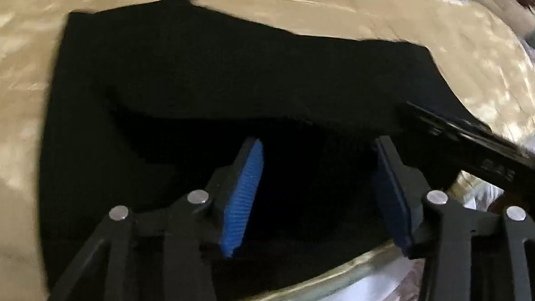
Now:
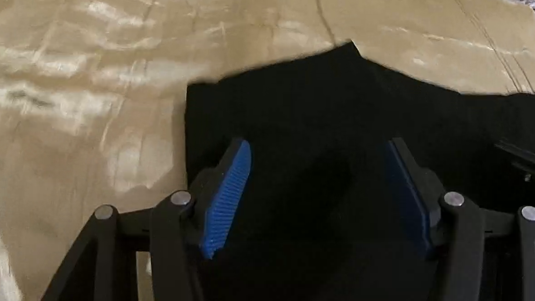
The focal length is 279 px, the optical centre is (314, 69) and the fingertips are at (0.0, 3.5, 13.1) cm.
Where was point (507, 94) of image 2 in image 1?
[360, 39]
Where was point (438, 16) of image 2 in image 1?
out of view
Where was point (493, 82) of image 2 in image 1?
[346, 31]
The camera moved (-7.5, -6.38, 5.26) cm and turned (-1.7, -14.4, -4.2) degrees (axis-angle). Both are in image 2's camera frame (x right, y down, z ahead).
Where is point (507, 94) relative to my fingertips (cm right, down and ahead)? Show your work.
Same point in image 1: (360, 39)
Lens distortion: too large to triangulate
Depth ≈ 24.6 cm
Right of the camera ≈ 20.5 cm
Down from the camera ≈ 2.6 cm
From the fingertips = (right, down, depth) - fingertips = (20.5, 2.6, 24.6) - (0.0, 3.5, 13.1) = (20.5, -0.9, 11.5) cm
Between the fingers? no
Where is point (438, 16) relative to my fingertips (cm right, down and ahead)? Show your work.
Same point in image 1: out of view, so can't triangulate
Depth ≈ 32.4 cm
Right of the camera ≈ 15.6 cm
Down from the camera ≈ -6.7 cm
From the fingertips = (right, down, depth) - fingertips = (15.6, -6.7, 32.4) - (0.0, 3.5, 13.1) = (15.6, -10.2, 19.3) cm
Between the fingers? no
